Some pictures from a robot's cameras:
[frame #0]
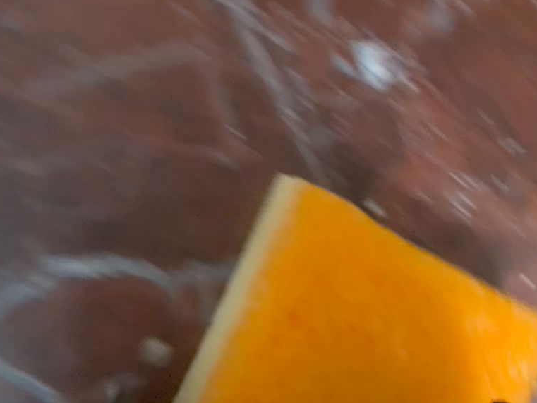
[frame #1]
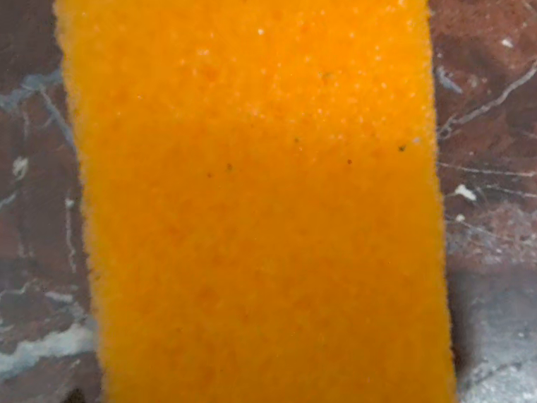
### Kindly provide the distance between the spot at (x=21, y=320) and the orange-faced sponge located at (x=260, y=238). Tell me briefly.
The distance is about 2.5 inches.

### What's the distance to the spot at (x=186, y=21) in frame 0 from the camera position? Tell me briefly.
The spot at (x=186, y=21) in frame 0 sits about 4.1 inches away.

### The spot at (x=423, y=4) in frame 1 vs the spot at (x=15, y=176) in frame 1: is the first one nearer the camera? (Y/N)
Y

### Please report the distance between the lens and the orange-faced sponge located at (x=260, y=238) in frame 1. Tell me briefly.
3.5 inches.

